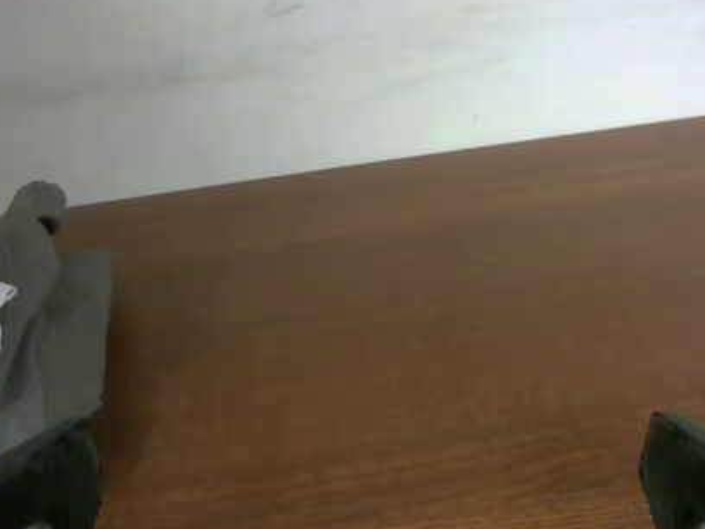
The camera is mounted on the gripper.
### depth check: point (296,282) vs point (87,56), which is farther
point (87,56)

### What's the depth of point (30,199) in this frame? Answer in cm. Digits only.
42.9

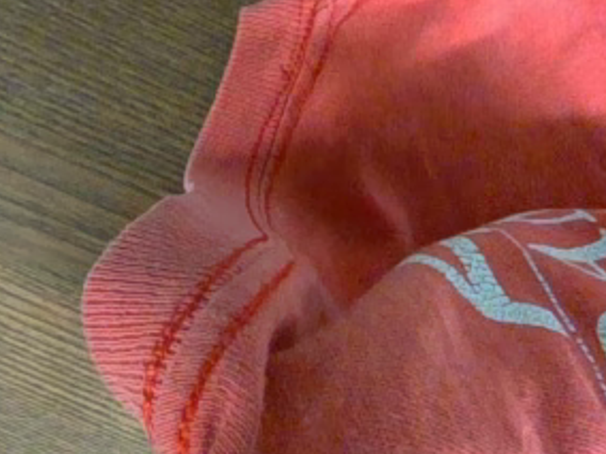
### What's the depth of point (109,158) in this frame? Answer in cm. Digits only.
17.8

